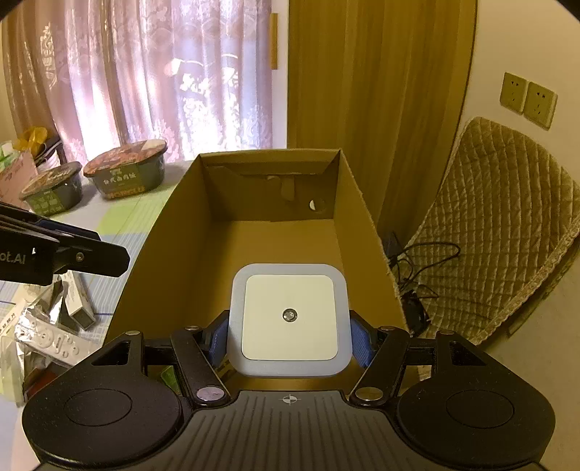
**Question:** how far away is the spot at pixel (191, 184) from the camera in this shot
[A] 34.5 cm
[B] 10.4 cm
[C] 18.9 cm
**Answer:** [A]

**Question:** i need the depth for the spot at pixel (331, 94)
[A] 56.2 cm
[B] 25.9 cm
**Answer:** [A]

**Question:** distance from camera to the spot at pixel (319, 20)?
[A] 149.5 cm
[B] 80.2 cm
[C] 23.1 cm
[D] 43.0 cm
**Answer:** [D]

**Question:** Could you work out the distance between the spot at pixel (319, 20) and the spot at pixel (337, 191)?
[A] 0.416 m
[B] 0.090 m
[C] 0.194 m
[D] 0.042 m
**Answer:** [A]

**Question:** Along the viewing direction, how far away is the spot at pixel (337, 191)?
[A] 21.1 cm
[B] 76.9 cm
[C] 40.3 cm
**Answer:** [C]

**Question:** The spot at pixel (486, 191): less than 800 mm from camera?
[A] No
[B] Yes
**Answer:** [B]

